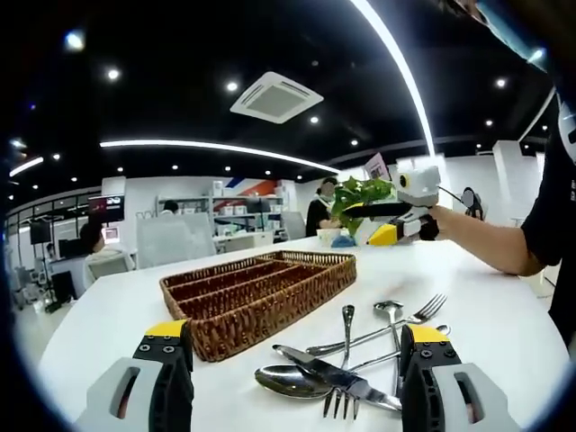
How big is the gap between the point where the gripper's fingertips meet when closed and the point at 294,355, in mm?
73

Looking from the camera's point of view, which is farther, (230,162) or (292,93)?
(230,162)

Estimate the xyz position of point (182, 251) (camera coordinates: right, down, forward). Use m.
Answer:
(-0.627, 0.095, 0.881)

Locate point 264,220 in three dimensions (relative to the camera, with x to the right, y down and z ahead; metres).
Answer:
(-0.785, -0.286, 4.223)

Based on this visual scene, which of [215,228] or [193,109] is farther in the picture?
[215,228]

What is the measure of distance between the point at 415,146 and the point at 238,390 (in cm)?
491.2

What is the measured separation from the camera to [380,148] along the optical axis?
13.314ft

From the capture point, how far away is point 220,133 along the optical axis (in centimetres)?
300.3

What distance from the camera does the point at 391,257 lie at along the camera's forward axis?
548 millimetres

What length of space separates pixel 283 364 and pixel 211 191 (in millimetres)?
5431

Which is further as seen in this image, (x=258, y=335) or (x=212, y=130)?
(x=212, y=130)

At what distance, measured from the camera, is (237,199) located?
500.2 centimetres

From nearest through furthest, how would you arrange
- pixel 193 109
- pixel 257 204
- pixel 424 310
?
pixel 424 310
pixel 193 109
pixel 257 204

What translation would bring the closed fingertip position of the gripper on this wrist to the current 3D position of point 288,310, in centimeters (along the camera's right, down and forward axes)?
(-1.2, 5.0, 11.4)

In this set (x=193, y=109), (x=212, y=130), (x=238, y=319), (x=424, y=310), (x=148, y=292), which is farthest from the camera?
(x=212, y=130)

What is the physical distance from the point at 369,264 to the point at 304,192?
218.60 inches

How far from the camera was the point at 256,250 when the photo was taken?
1.003 m

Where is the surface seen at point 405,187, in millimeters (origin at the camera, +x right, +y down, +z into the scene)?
(189, -82, 293)

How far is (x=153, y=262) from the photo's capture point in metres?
0.757

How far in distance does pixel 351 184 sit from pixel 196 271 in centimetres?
70.0

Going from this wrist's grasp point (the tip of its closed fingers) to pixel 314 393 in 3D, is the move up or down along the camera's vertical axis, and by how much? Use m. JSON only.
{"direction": "down", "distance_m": 0.070}

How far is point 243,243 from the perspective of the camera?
10.552ft

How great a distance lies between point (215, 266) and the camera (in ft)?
1.359

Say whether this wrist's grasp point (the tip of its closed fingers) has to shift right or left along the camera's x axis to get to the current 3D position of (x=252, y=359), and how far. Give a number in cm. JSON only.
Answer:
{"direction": "left", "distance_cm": 4.7}

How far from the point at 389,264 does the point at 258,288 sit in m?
0.359

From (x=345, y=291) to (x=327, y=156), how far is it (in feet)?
16.165

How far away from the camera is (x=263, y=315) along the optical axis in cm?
20.7
